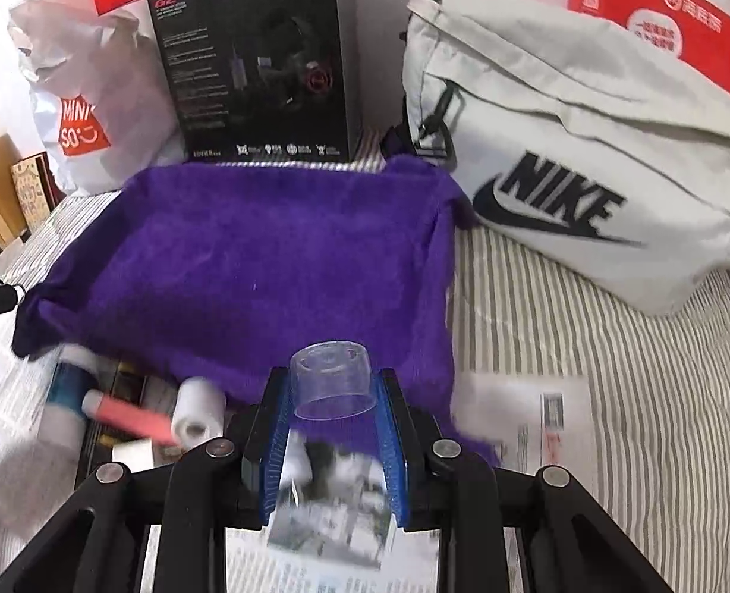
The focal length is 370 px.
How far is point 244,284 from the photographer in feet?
0.889

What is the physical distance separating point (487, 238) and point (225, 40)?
32.6cm

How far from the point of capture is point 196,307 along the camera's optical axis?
0.842 feet

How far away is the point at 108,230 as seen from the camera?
0.301 metres

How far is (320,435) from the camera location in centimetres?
19.2

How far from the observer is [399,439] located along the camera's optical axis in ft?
0.265

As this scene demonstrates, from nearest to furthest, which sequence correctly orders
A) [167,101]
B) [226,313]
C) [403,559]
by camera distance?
[403,559] < [226,313] < [167,101]

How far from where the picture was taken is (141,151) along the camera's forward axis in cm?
36.4

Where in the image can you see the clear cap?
[333,379]

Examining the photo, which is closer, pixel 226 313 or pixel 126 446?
pixel 126 446

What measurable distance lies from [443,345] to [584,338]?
123 millimetres

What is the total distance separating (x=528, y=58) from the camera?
0.217 meters

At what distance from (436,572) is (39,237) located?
0.562 m

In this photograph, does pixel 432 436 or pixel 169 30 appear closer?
pixel 432 436

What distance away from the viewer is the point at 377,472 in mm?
184

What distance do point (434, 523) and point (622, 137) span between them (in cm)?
26.3

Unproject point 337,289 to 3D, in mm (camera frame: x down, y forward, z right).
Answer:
(-5, 264, -20)

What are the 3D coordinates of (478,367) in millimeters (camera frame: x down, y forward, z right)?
(46, 224, 74)

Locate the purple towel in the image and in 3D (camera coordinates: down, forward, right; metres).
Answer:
[254,275], at (-0.017, 0.276, -0.086)
